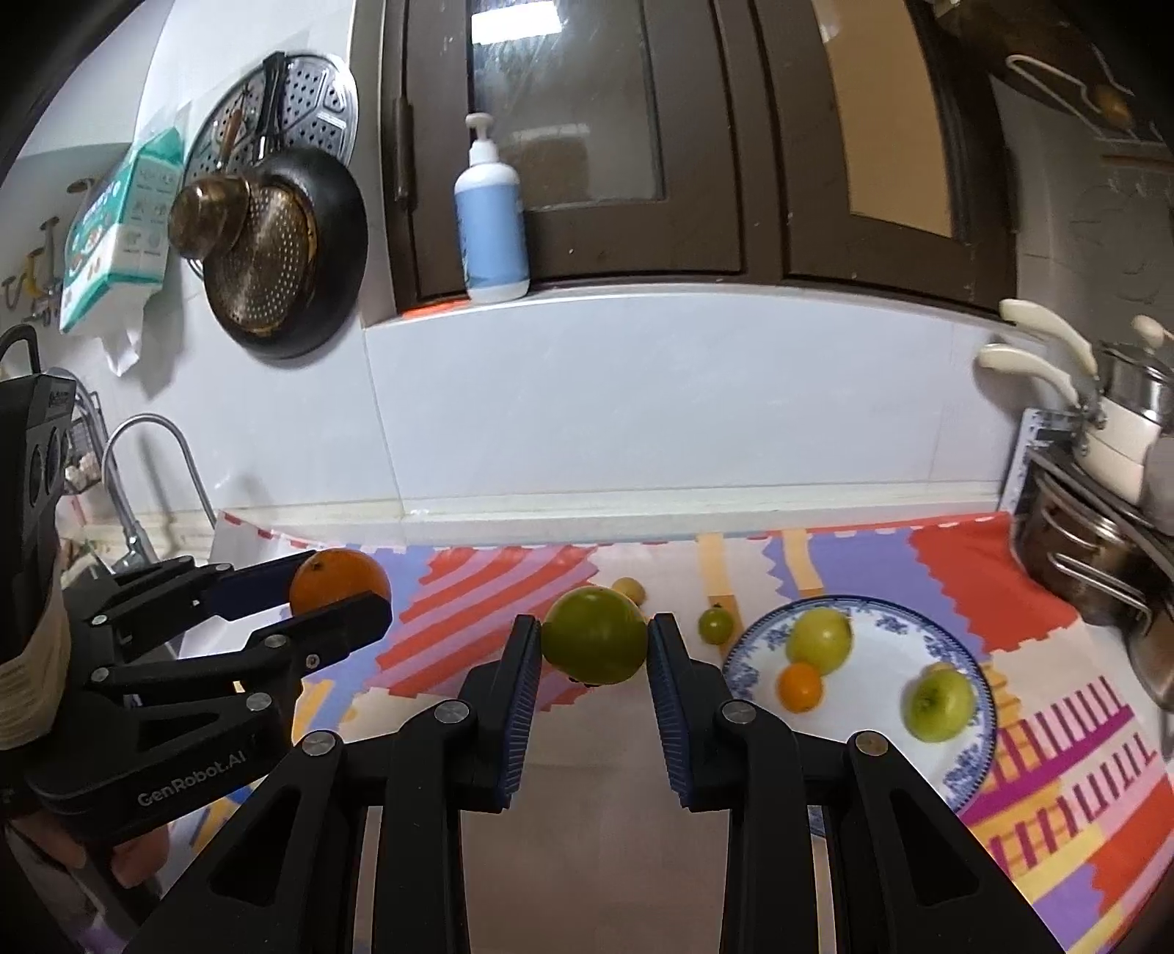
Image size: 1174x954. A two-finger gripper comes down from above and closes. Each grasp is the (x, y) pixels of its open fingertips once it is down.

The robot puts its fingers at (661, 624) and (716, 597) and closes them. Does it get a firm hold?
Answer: No

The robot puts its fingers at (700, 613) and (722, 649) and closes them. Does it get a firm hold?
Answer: Yes

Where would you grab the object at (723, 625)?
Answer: [[685, 648], [741, 617]]

